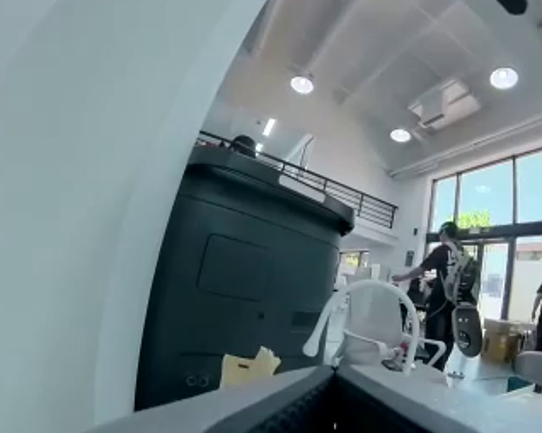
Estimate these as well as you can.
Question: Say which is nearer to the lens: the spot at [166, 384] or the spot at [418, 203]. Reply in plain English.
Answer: Depth-wise, of the spot at [166, 384] and the spot at [418, 203], the nearer is the spot at [166, 384].

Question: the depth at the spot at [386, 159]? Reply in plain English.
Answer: The z-distance from the camera to the spot at [386, 159] is 6.57 m.

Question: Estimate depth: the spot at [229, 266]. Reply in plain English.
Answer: Looking through the camera, the spot at [229, 266] is about 0.55 m away.

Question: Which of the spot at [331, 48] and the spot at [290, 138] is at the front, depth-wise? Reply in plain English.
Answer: Of the spot at [331, 48] and the spot at [290, 138], the lower depth value goes to the spot at [331, 48].

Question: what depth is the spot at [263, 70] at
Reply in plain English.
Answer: The estimated depth of the spot at [263, 70] from the camera is 5.63 m.

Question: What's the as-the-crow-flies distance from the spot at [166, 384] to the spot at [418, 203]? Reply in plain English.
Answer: The estimated distance from the spot at [418, 203] to the spot at [166, 384] is 6.99 m.

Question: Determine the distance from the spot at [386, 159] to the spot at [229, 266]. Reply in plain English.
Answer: The 3D distance between the spot at [386, 159] and the spot at [229, 266] comes to 7.03 m.

